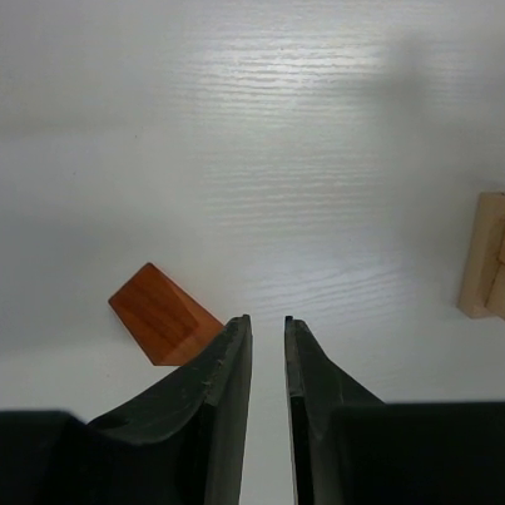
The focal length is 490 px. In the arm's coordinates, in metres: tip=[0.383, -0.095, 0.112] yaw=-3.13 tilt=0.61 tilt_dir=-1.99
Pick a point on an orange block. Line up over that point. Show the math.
Orange block: pixel (167, 322)
Where the gripper would land: (214, 238)
Offset right in the image: about -0.027 m
Offset up in the image: about -0.034 m
Image right, in the arm's axes = (cos(yaw), sin(yaw)) = (cos(-3.13), sin(-3.13)) = (-1.000, -0.012)
Image up, in the arm's axes = (-sin(yaw), cos(yaw)) = (0.012, -1.000)
Move = offset right * image right + offset up * image up = -0.027 * (-1.000, -0.012) + (-0.034) * (0.012, -1.000) = (0.027, 0.034) m
New position = tip + move = (0.383, -0.095) + (0.027, 0.034) = (0.410, -0.061) m
Distance to move = sqrt(0.027^2 + 0.034^2) = 0.043 m
Already lined up (within 0.02 m)? 0.043 >= 0.02, so no
